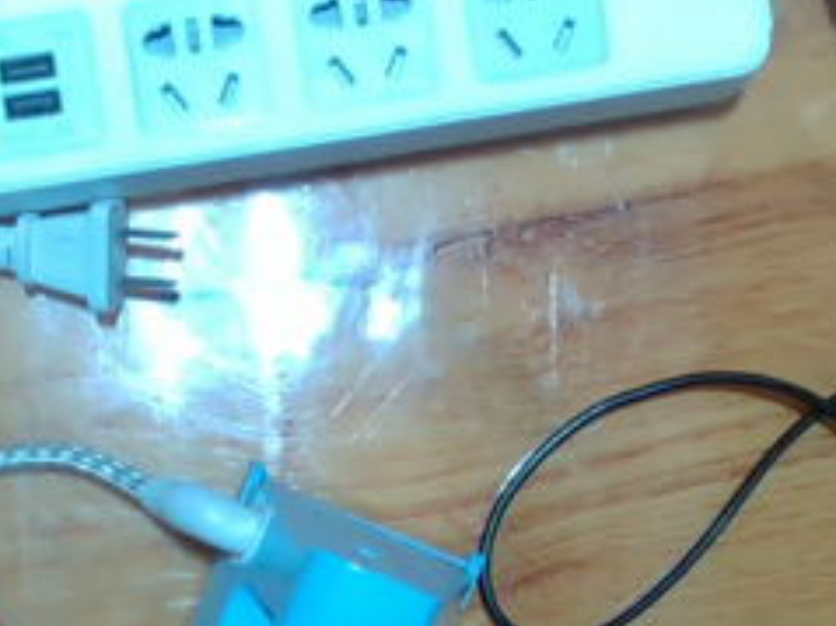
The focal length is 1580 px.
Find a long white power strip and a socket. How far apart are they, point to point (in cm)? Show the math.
Long white power strip: at (159, 47), depth ≈ 39.4 cm
Socket: at (362, 5), depth ≈ 39.2 cm
Offset in the image plane ≈ 5.1 cm
Depth offset = 39.4 − 39.2 = 0.2 cm
Straight-line distance = √(offset in the image plane² + depth offset²) = √(5.1² + 0.2²) = 5.1 cm
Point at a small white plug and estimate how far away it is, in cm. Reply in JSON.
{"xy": [68, 250], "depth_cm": 41.2}
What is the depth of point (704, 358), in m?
0.43
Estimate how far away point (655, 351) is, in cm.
42.6
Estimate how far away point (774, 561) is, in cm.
42.9
